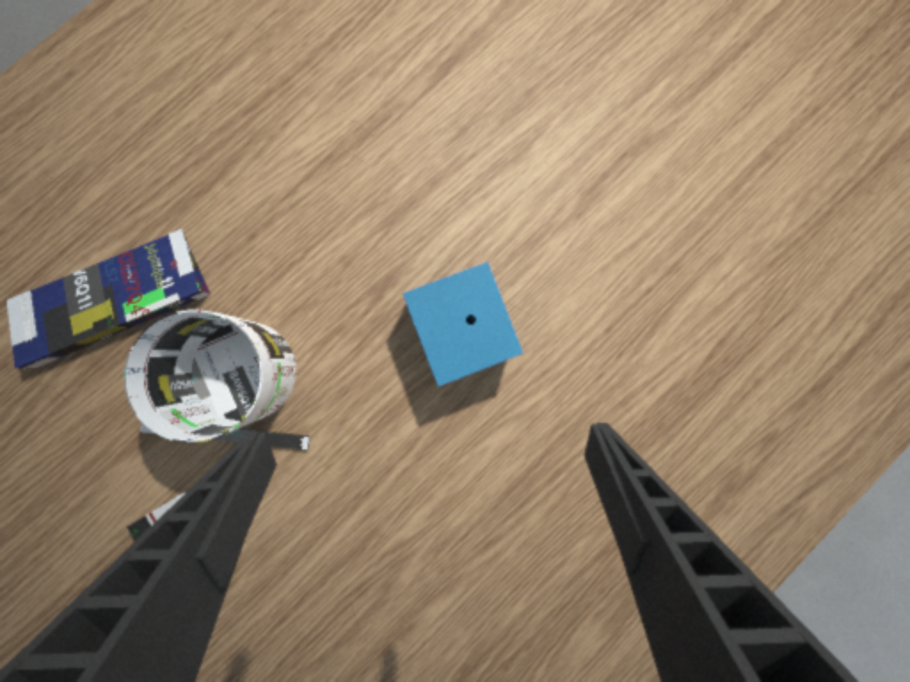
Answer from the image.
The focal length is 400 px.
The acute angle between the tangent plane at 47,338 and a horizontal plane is 16 degrees.
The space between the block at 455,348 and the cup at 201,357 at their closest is 10.5 centimetres.
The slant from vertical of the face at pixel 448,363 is 90 degrees.
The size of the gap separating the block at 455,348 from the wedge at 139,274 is 16.6 centimetres.
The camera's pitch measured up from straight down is 4 degrees.
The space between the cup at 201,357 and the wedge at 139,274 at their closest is 2.9 centimetres.
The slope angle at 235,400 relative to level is 0 degrees.
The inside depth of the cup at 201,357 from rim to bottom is 7.0 centimetres.
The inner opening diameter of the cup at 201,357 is 8.6 centimetres.
